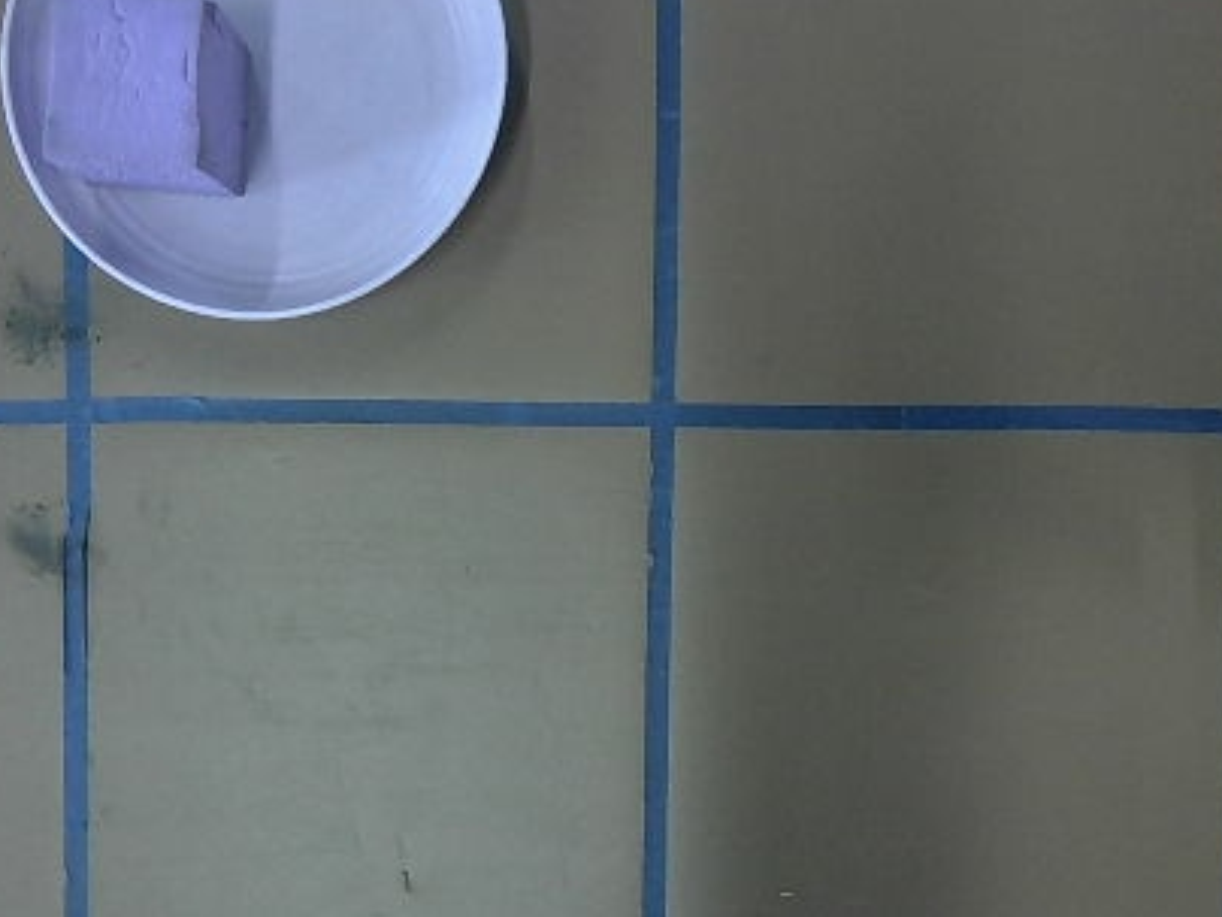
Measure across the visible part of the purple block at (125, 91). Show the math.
True span: about 7.3 cm
Endpoints: (49, 87), (245, 98)
Apparent span = sqrt((245 - 49)^2 + (98 - 87)^2) = 196 px
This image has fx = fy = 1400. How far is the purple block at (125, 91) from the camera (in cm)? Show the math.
Depth = focal length * true span / apparent span = 1400 * 7.3 / 196 = 52.1 cm
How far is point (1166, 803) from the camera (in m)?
0.574
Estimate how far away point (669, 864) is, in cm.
57.9
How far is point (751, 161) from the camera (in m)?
0.568
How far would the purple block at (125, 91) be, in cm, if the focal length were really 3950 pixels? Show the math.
Depth = focal length * true span / apparent span = 3950 * 7.3 / 196 = 147.1 cm
